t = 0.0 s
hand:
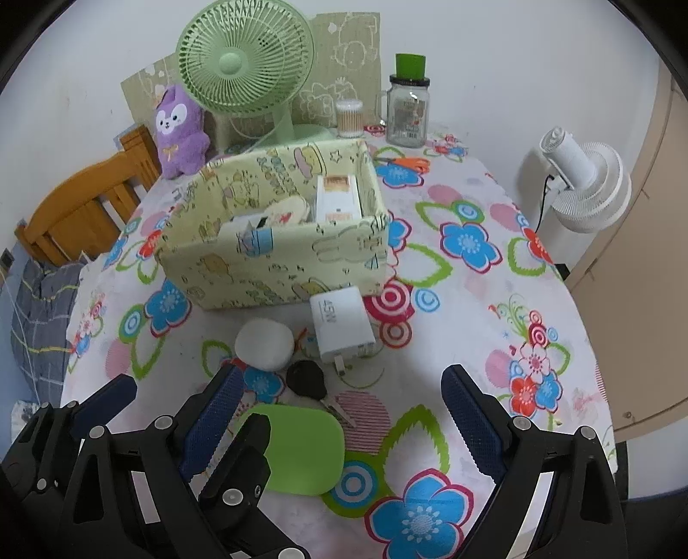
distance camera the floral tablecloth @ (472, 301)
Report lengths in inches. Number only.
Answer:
9.6
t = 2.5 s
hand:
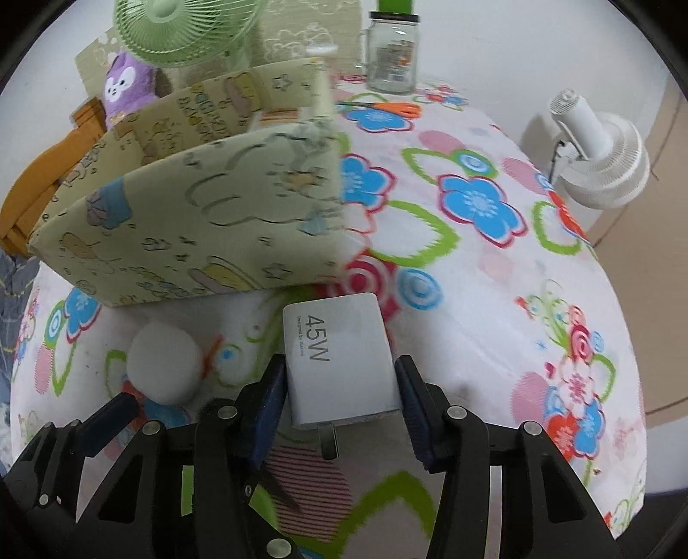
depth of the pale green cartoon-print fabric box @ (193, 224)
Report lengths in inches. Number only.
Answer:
3.7
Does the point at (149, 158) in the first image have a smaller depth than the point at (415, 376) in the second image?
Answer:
No.
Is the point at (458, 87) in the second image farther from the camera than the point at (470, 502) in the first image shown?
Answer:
Yes.
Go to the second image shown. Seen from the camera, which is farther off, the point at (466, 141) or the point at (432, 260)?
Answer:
point at (466, 141)
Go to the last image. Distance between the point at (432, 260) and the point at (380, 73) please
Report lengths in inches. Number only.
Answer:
12.8
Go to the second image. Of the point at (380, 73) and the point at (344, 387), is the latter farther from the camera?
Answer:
No.
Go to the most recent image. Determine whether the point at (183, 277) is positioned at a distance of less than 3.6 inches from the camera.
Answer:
No.
